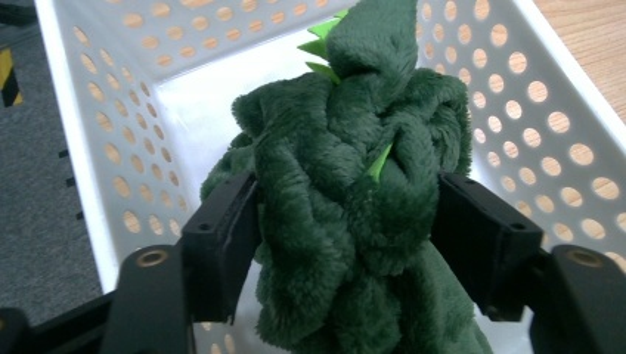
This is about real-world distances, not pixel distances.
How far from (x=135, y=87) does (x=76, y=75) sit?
5.0 centimetres

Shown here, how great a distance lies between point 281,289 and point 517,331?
0.139 meters

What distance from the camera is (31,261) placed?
2.520ft

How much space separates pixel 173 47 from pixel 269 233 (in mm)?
146

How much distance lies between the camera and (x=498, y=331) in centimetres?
15.6

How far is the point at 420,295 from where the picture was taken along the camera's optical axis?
0.100 m

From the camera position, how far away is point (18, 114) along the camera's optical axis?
2.813 feet

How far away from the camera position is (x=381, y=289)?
0.305 feet

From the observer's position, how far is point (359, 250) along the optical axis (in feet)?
0.278

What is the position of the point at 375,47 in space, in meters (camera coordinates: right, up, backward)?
(0.020, 0.042, -0.103)

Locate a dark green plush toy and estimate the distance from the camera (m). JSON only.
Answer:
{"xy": [355, 193], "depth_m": 0.084}

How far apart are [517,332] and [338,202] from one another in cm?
13.6

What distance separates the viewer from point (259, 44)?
196 mm

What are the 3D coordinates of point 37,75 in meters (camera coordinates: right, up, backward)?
(-0.764, 0.281, -0.881)

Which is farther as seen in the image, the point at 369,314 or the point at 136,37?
the point at 136,37

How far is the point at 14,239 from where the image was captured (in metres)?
0.781

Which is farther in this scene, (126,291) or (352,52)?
(352,52)

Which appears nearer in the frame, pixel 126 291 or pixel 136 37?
pixel 126 291
